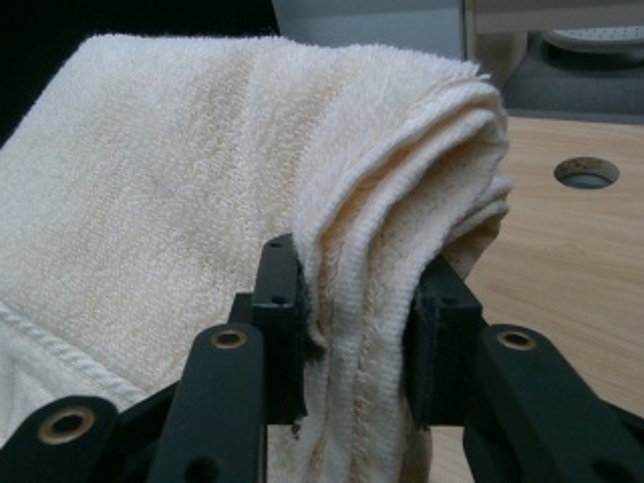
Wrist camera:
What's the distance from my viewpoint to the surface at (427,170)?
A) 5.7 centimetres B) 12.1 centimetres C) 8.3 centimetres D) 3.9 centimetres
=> C
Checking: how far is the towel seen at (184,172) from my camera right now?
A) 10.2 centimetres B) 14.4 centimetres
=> A
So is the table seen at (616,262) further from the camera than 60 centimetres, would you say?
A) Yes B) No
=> B
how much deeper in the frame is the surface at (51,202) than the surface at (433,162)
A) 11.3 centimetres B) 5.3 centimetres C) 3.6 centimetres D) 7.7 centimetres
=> B
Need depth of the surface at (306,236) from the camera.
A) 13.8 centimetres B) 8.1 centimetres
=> B
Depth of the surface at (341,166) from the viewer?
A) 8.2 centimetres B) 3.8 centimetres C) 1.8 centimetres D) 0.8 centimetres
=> A
